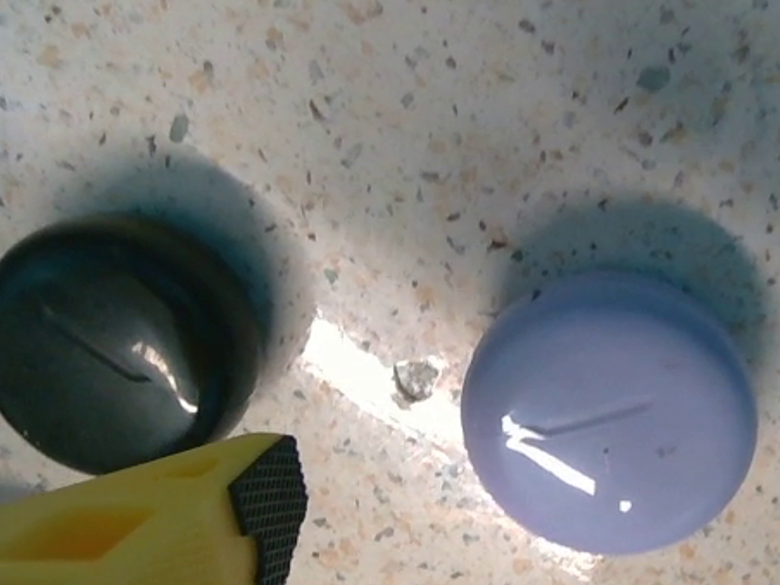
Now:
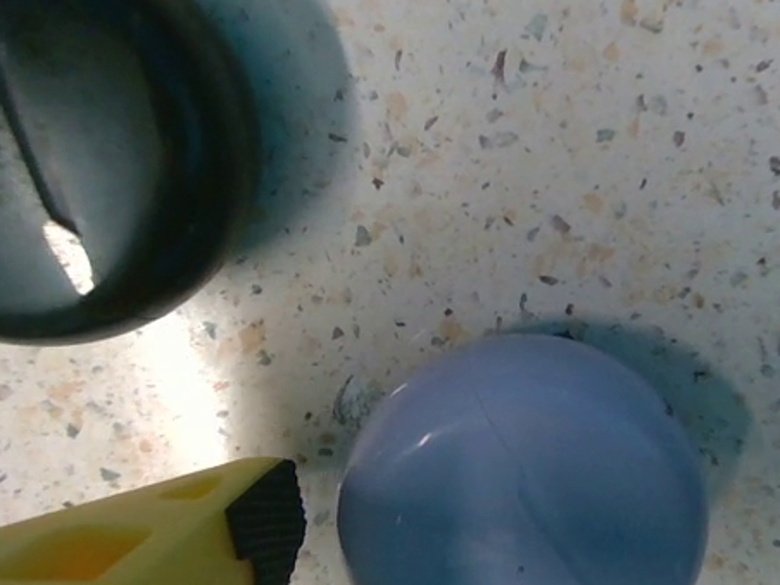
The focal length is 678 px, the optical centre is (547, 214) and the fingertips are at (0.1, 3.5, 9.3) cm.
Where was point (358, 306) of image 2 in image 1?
[362, 319]
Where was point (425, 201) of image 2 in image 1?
[344, 226]
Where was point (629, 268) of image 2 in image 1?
[494, 170]
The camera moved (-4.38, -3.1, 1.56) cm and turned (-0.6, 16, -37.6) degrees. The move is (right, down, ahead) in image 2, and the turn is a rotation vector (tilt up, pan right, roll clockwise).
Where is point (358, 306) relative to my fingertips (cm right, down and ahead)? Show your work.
Match in image 1: (362, 319)
Lens distortion: small
Corrected for the turn = (362, 319) rotated by (0.6, -16, 37.6) degrees = (121, 107)
Shift in x = 121 − 358 = -237 px
Pixels from centre = 121 − 547 = -426 px
Depth = (focal length × move right − pixels from centre × move ahead) / shift = (678 × (-4.38) − (-426) × 1.56) / (-237) = (-2969.64 − (-664.56)) / (-237) = -2305.08 / (-237) = 9.7 cm
Right of the camera = (x − centre x) × depth / focal length = (358 − 547) × 9.7 / 678 = -2.7 cm
Down from the camera = (y − centre y) × depth / focal length = (306 − 214) × 9.7 / 678 = 1.3 cm
Offset = (right, down, depth) − fingertips = (-2.7, 1.3, 9.7) − (0.1, 3.5, 9.3) = (-2.8, -2.2, 0.4) cm
Is that point where the fingertips would close? maybe
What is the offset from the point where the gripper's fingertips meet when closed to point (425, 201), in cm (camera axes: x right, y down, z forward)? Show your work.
Match in image 1: (344, 226)
Lens distortion: small
Corrected for the turn = (344, 226) rotated by (0.6, -16, 37.6) degrees = (171, 12)
Shift in x = 171 − 425 = -254 px
Pixels from centre = 171 − 547 = -376 px
Depth = (focal length × move right − pixels from centre × move ahead) / shift = (678 × (-4.38) − (-376) × 1.56) / (-254) = (-2969.64 − (-586.56)) / (-254) = -2383.08 / (-254) = 9.4 cm
Right of the camera = (x − centre x) × depth / focal length = (425 − 547) × 9.4 / 678 = -1.7 cm
Down from the camera = (y − centre y) × depth / focal length = (201 − 214) × 9.4 / 678 = -0.2 cm
Offset = (right, down, depth) − fingertips = (-1.7, -0.2, 9.4) − (0.1, 3.5, 9.3) = (-1.8, -3.7, 0.1) cm
Is that point where the fingertips would close? no
